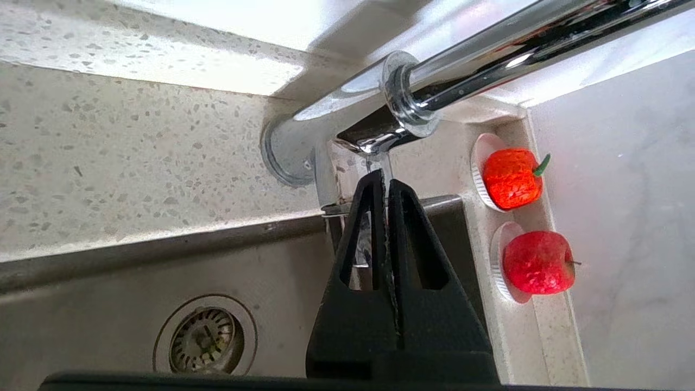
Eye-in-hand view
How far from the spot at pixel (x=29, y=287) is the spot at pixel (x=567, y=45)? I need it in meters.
0.436 m or so.
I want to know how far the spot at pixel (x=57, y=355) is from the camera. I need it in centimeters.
31.8 cm.
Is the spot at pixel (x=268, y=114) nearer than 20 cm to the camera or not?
no
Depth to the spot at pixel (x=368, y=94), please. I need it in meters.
Depth: 0.174 m.
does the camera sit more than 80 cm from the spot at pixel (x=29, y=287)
no
